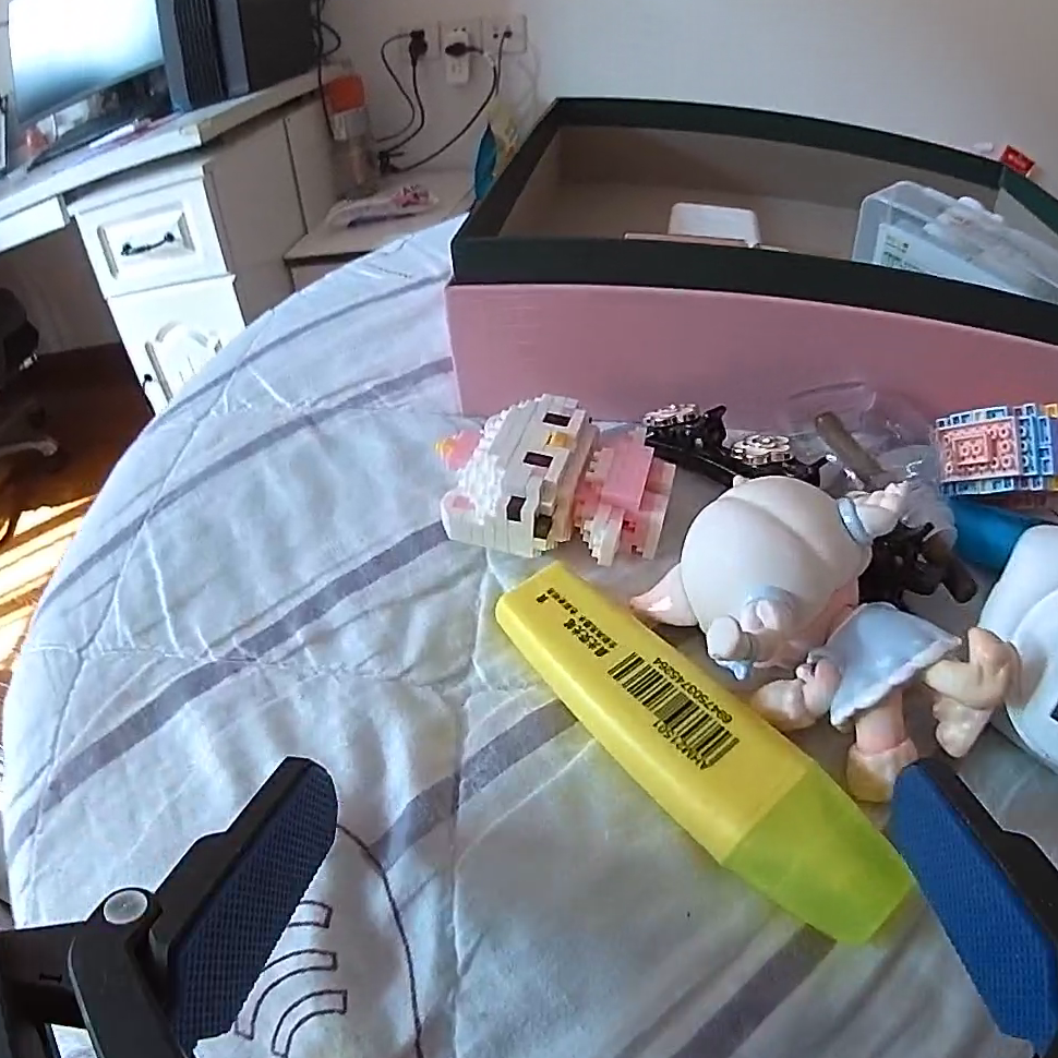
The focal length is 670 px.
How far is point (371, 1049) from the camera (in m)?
0.088
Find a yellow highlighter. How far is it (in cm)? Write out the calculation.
Position in the image: (722, 773)
Edge pixels: (657, 801), (744, 701)
Size in the image = sqrt((744 - 657)^2 + (801 - 701)^2) = 133 px
True size ≈ 2.5 cm
Depth = focal length * true size / size in the image = 670 * 2.5 / 133 = 12.6 cm
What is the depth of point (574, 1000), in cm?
9.7
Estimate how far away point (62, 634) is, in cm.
14.0
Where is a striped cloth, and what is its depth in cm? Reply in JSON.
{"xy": [523, 1034], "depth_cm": 9.3}
